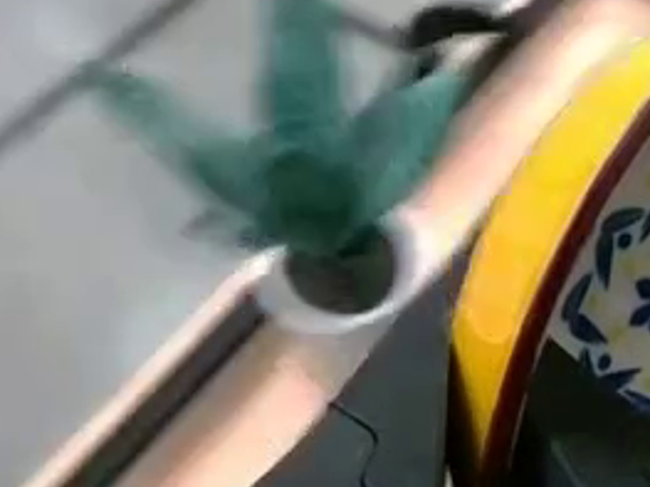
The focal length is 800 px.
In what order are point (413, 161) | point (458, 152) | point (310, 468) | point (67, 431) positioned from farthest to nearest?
point (67, 431), point (458, 152), point (413, 161), point (310, 468)

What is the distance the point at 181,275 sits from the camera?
1719mm

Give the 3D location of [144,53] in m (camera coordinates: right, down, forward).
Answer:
(-0.470, -0.504, 2.145)

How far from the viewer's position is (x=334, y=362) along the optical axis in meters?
0.50

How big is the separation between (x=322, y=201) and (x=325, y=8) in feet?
0.32

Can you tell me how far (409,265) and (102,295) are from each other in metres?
1.34

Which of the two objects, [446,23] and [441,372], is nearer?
[441,372]

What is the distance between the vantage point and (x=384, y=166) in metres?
0.40

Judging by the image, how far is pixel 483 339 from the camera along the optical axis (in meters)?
0.08

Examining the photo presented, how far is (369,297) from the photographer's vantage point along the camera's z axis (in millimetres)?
473

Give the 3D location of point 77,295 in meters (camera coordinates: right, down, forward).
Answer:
(-0.511, 0.107, 1.733)

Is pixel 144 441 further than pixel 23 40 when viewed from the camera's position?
No

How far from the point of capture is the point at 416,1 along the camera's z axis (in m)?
2.12

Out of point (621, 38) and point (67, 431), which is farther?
point (67, 431)

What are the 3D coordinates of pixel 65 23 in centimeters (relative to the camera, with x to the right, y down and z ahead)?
(-71.4, -61.3, 227.1)

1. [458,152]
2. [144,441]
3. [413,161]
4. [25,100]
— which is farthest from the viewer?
[25,100]

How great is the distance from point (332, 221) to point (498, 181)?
22.7 centimetres

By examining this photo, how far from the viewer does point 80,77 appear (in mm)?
2131

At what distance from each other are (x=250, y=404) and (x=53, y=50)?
1918 mm

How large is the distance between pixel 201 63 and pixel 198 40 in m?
0.09

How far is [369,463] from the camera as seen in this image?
0.212 feet

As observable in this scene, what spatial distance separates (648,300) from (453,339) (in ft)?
0.19

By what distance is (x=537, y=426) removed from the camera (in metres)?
0.07
